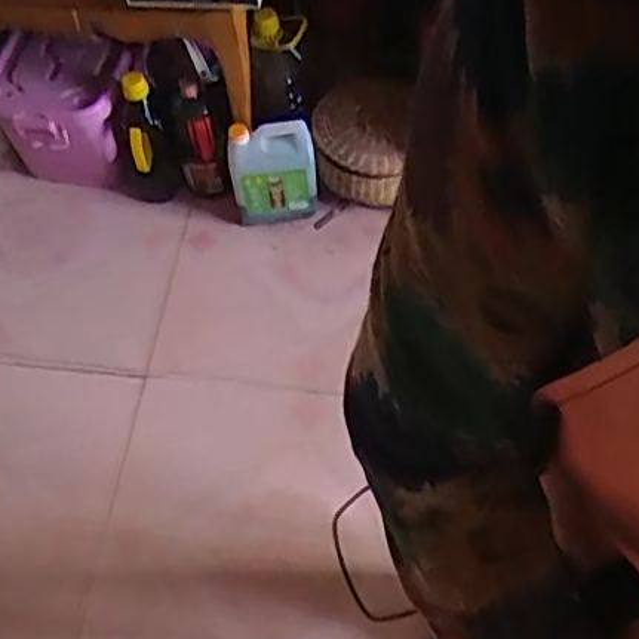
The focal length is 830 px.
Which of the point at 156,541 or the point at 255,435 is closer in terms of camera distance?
the point at 156,541

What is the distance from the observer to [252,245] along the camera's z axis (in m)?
1.640

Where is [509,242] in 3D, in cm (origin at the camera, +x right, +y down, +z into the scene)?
(6.5, -2.7, 28.9)

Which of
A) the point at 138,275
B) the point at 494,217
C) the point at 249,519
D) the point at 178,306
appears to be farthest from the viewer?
the point at 138,275

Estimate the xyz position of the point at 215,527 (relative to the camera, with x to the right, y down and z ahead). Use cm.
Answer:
(-16.7, 33.3, 134.9)

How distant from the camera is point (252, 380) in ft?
4.987

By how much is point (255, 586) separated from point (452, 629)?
3.055 feet

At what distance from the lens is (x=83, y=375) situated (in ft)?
4.766

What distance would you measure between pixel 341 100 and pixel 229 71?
0.224m

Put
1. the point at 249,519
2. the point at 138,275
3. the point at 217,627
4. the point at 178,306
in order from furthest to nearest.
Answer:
the point at 138,275 > the point at 178,306 > the point at 249,519 > the point at 217,627

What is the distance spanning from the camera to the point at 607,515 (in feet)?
1.064

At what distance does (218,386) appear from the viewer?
148.9cm

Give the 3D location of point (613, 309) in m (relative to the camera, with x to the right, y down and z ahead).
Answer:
(0.095, -0.003, 0.274)

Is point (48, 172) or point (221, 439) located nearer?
point (221, 439)

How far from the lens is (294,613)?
1.254 m

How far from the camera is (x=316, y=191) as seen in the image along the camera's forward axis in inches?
63.25

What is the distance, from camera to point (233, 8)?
51.74 inches

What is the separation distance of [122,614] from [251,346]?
20.48 inches

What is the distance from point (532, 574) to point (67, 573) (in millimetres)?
1031

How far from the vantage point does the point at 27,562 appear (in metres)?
1.272

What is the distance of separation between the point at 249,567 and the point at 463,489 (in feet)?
3.215

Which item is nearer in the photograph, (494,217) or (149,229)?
(494,217)
